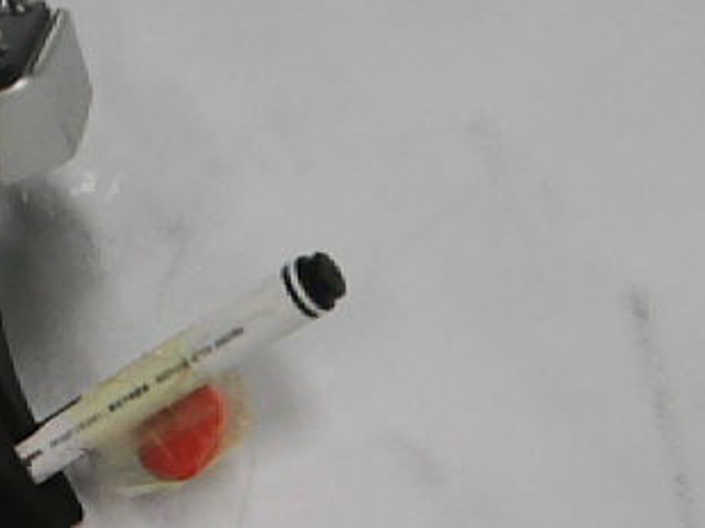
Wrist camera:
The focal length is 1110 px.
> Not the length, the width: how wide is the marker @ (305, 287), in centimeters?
1.5
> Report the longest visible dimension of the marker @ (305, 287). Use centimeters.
10.2
